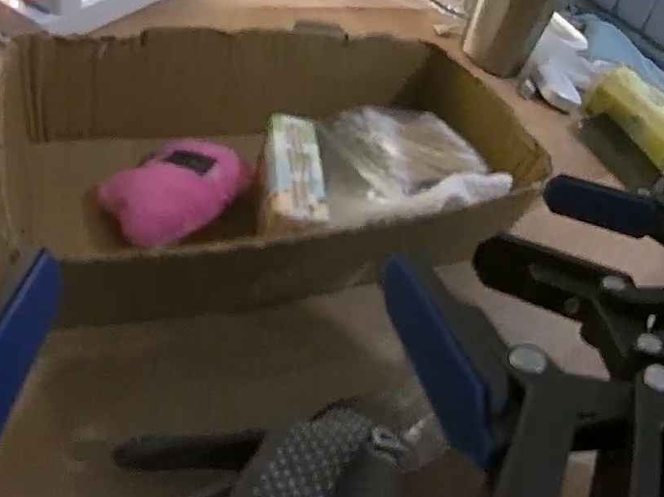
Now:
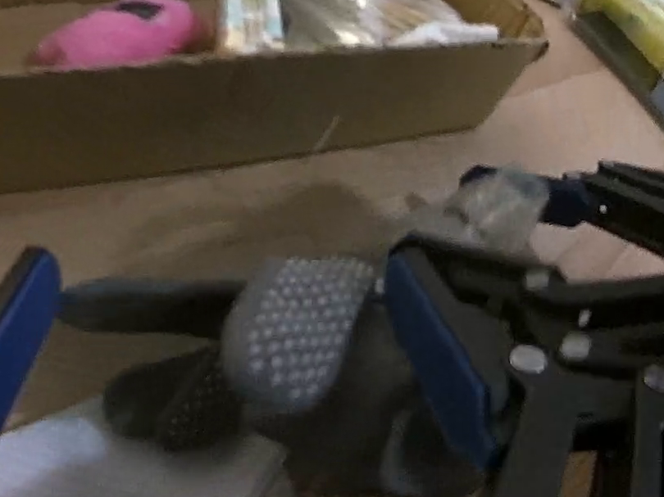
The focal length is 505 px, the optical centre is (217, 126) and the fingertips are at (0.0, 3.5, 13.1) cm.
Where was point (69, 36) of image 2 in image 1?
[131, 188]
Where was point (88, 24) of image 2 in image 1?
[148, 176]
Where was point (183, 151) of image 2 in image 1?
[236, 298]
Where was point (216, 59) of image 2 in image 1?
[277, 241]
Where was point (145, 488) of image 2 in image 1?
out of view
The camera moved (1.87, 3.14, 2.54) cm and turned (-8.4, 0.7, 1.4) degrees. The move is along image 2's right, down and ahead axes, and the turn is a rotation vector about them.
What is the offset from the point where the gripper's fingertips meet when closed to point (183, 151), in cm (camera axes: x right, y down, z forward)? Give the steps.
In image 1: (236, 298)
Lens distortion: too large to triangulate
Depth by eye ~ 18.1 cm
Right of the camera = (x - centre x) * depth / focal length = (183 - 217) * 18.1 / 505 = -1.2 cm
Down from the camera = (y - centre y) * depth / focal length = (151 - 126) * 18.1 / 505 = 0.9 cm
From the fingertips = (right, down, depth) - fingertips = (-1.2, 0.9, 18.1) - (0.0, 3.5, 13.1) = (-1.2, -2.6, 5.0) cm
Between the fingers? no
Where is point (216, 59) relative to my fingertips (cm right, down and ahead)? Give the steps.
In image 1: (277, 241)
Lens distortion: small
With the camera's turn undone = (277, 241) rotated by (8.4, -0.7, -1.4) degrees = (271, 164)
Disparity in y = 164 - 59 = 105 px
Pixels from centre = 164 - 126 = 38 px
Depth = (focal length * move down - pixels from centre * move ahead) / disparity = (505 * 3.14 - 38 * 2.54) / 105 = (1585.7 - 96.52) / 105 = 1489.18 / 105 = 14.2 cm
Right of the camera = (x - centre x) * depth / focal length = (216 - 217) * 14.2 / 505 = 0.0 cm
Down from the camera = (y - centre y) * depth / focal length = (59 - 126) * 14.2 / 505 = -1.9 cm
From the fingertips = (right, down, depth) - fingertips = (0.0, -1.9, 14.2) - (0.0, 3.5, 13.1) = (0.0, -5.4, 1.1) cm
Between the fingers? no
